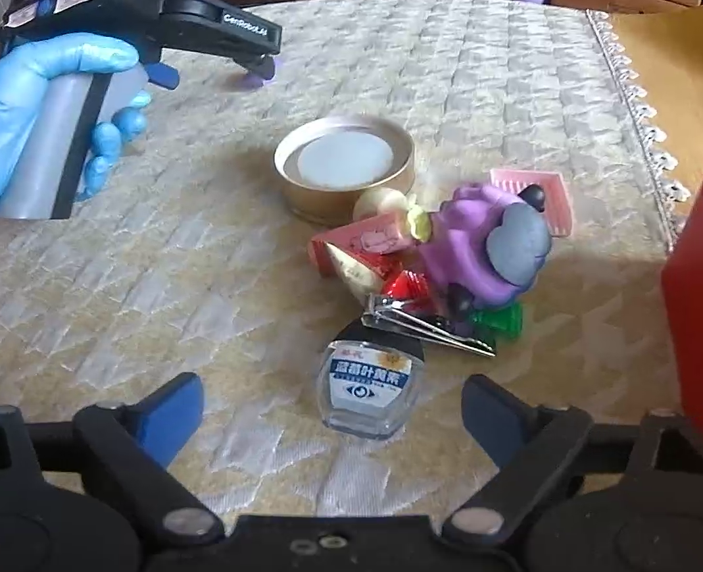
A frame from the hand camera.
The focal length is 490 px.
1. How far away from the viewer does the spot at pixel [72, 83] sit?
about 20 centimeters
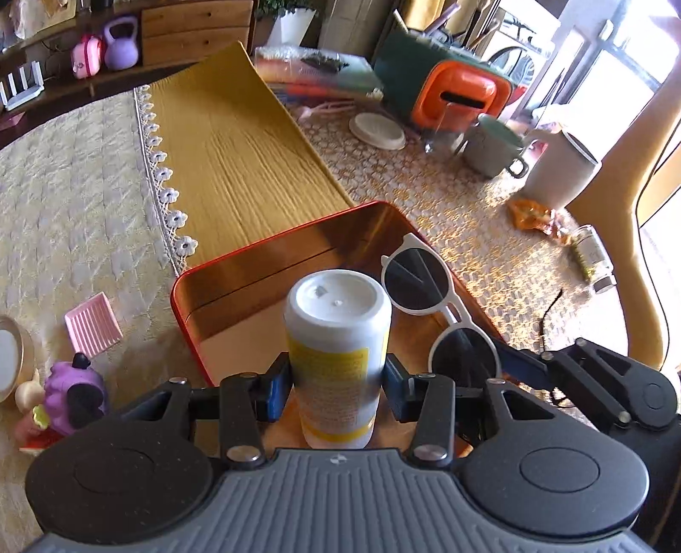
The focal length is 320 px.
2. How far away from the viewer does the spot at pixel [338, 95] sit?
about 42 centimeters
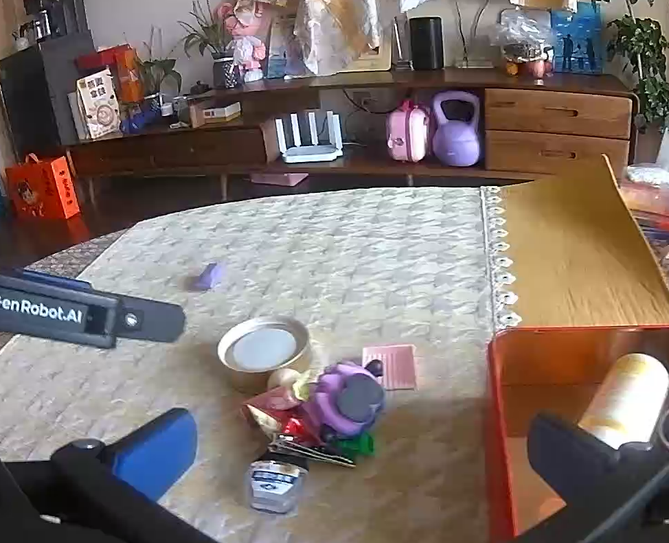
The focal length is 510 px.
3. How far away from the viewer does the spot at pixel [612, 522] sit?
about 6 centimeters
